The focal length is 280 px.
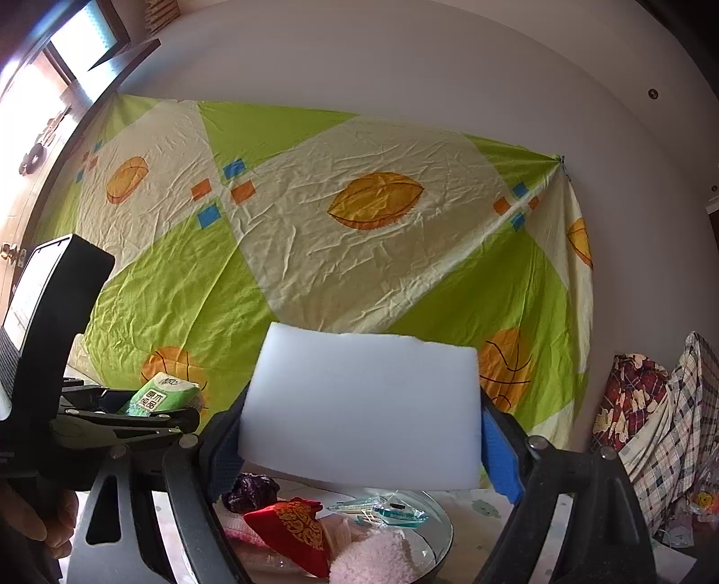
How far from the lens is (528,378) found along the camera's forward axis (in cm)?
43.2

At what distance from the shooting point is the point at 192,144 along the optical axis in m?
0.421

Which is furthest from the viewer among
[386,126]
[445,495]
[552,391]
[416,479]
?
[386,126]

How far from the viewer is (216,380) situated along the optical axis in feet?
1.263

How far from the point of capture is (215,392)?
387 millimetres

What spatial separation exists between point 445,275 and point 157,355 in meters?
0.502

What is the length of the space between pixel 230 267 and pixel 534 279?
21.43 inches

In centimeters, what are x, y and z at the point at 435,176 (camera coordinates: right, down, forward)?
(13.5, -24.6, 45.7)

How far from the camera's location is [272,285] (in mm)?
402

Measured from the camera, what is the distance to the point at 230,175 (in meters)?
0.418

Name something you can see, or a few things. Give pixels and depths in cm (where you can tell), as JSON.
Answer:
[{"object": "red embroidered pouch", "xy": [292, 526], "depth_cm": 17.1}, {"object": "clear packet", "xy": [387, 508]}, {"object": "white sponge block", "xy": [360, 404], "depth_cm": 9.0}]

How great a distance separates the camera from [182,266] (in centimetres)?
39.0

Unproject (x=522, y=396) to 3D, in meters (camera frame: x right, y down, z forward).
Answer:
(0.293, 0.159, 0.428)

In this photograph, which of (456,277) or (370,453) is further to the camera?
(456,277)

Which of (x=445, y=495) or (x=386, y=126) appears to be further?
(x=386, y=126)

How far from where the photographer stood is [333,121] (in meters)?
0.455

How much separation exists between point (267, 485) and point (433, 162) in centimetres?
56.3

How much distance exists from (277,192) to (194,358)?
308 millimetres
